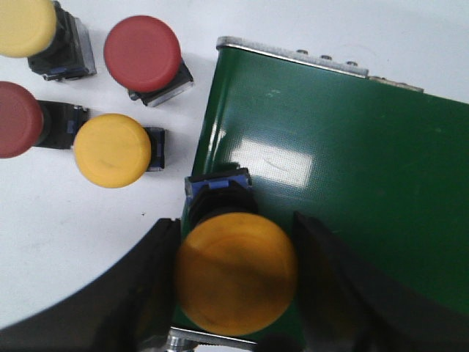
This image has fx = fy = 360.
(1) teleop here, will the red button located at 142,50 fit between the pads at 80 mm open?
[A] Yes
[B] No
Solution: A
